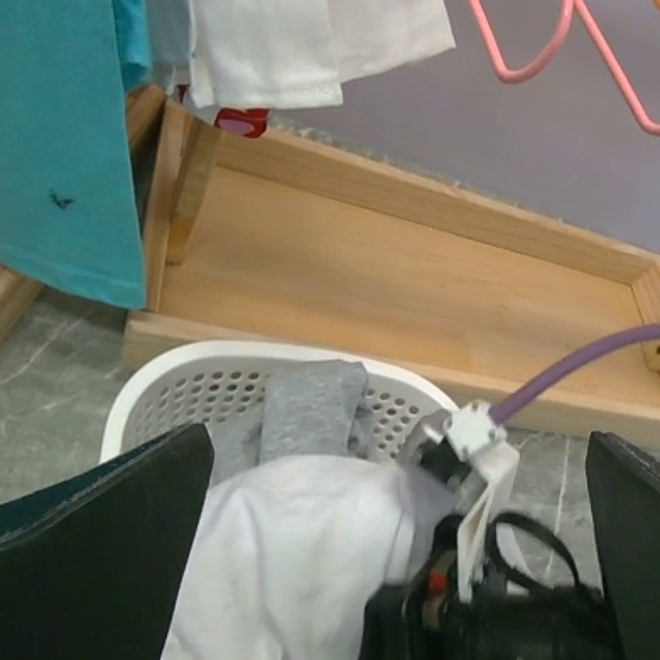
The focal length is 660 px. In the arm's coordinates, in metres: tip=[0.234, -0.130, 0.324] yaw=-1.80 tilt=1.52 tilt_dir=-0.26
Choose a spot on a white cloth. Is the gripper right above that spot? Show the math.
White cloth: at (259, 31)
Going straight down, the gripper lands at: (203, 625)
Gap right in the picture ≈ -0.055 m, after correcting for the viewing angle (in raw pixels, the point is right of the landing spot)
Gap up in the picture ≈ 0.177 m
Picture right, in the arm's axes = (cos(yaw), sin(yaw)) = (cos(-1.80), sin(-1.80)) = (-0.227, -0.974)
Picture up, in the arm's axes = (-sin(yaw), cos(yaw)) = (0.974, -0.227)
Move = gap right × picture right + gap up × picture up = -0.055 × (-0.227, -0.974) + 0.177 × (0.974, -0.227) = (0.185, 0.013) m
New position = tip + move = (0.234, -0.130) + (0.185, 0.013) = (0.419, -0.117) m
Length of the move = √(0.185² + 0.013²) = 0.185 m
Lined up (within 0.02 m)? 0.185 ≥ 0.02, so no
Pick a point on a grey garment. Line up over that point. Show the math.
Grey garment: at (326, 385)
Going straight down, the gripper lands at: (203, 625)
Gap right in the picture ≈ 0.053 m
Gap up in the picture ≈ 0.161 m
Picture right, in the arm's axes = (cos(yaw), sin(yaw)) = (cos(-1.80), sin(-1.80)) = (-0.227, -0.974)
Picture up, in the arm's axes = (-sin(yaw), cos(yaw)) = (0.974, -0.227)
Move = gap right × picture right + gap up × picture up = 0.053 × (-0.227, -0.974) + 0.161 × (0.974, -0.227) = (0.145, -0.088) m
New position = tip + move = (0.234, -0.130) + (0.145, -0.088) = (0.379, -0.218) m
Length of the move = √(0.145² + (-0.088)²) = 0.170 m
Lined up before moving (within 0.02 m)? 0.170 ≥ 0.02, so no
